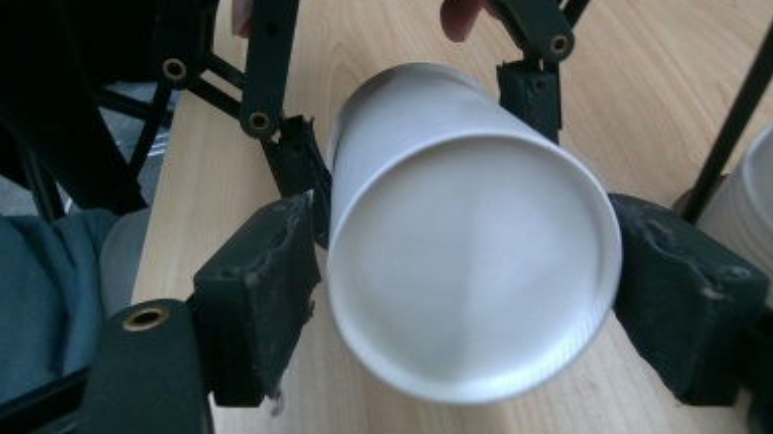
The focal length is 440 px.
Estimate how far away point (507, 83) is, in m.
0.134
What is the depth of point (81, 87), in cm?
35.1
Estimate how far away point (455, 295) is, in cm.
8.1
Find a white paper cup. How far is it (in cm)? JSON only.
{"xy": [473, 261], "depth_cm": 7.9}
